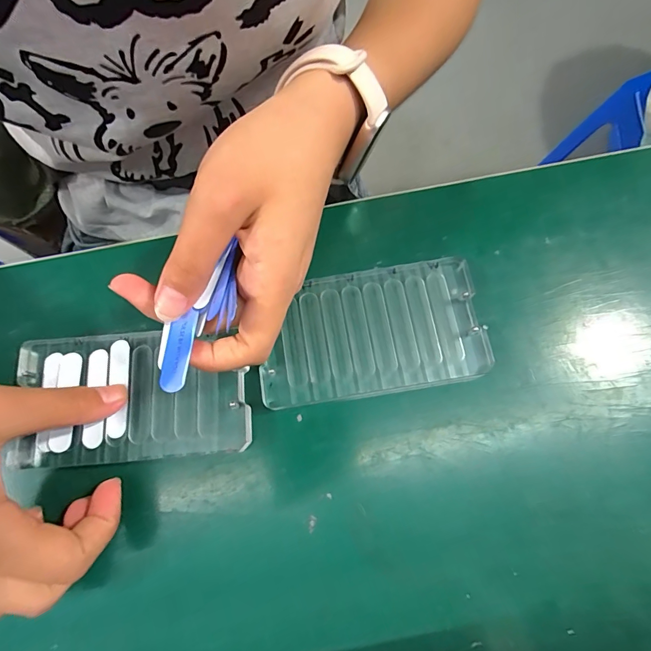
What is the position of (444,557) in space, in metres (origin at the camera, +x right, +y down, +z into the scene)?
(0.059, 0.116, 0.182)

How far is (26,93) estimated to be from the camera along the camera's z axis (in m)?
0.189

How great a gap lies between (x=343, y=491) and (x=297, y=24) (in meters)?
0.232

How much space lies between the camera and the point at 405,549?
0.183 meters

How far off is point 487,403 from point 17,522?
0.218 m

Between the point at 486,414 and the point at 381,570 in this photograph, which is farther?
the point at 486,414

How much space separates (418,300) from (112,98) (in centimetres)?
19.0

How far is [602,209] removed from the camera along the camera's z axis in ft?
0.781

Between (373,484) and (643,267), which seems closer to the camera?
(373,484)

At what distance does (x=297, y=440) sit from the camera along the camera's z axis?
201 millimetres

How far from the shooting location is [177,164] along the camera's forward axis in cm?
28.2

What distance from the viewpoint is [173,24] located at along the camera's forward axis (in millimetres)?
167

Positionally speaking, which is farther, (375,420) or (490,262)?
(490,262)

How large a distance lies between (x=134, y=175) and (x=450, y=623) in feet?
1.138

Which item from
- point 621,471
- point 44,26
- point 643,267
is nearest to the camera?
point 44,26

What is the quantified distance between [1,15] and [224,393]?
17.9 cm

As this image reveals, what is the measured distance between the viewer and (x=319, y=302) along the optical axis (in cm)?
21.1

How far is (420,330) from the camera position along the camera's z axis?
20.6 centimetres

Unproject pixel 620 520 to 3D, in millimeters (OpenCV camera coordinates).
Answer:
(149, 99, 187)

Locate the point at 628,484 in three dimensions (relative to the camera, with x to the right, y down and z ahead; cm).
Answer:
(15.6, 8.3, 19.1)

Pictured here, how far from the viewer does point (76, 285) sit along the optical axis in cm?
22.7

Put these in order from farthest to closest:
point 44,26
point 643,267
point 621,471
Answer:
point 643,267 > point 621,471 > point 44,26

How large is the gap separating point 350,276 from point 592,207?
16.0 centimetres
